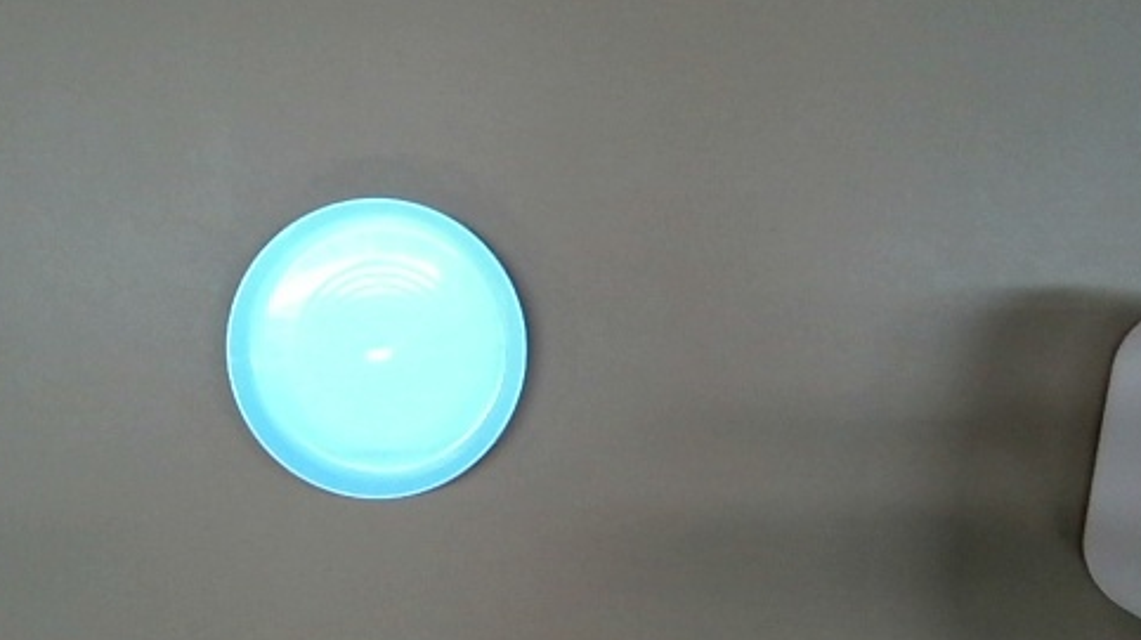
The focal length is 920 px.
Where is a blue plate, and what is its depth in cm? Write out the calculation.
Pixel: (379, 338)
Opposite edges: (227, 348), (525, 348)
Size in the image = 525 − 227 = 298 px
True size ≈ 18.5 cm
Depth = focal length × true size ÷ size in the image = 920 × 18.5 ÷ 298 = 57.1 cm
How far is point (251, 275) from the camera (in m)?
0.565
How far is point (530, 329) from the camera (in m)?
0.581
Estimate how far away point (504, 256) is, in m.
0.580
